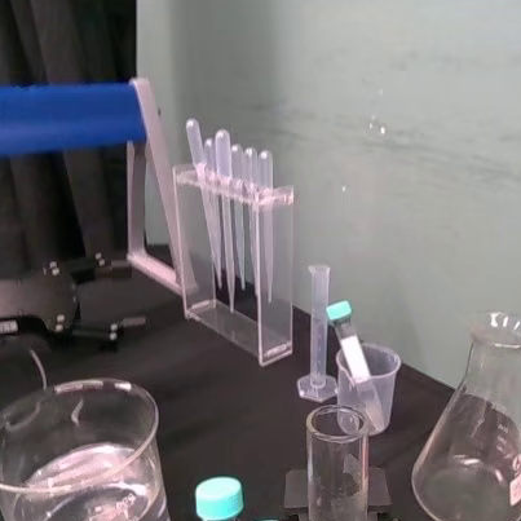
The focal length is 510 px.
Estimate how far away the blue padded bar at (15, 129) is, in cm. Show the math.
Real size ~ 7.1 cm
Edges: (15, 87), (16, 154)
Size in the image = sqrt((16 - 15)**2 + (154 - 87)**2) = 67 px
Distance from the camera = focal length * real size / size in the image = 510 * 7.1 / 67 = 54.0 cm
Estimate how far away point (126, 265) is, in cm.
48.2
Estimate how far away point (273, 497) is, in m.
0.393
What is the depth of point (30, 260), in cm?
108.8
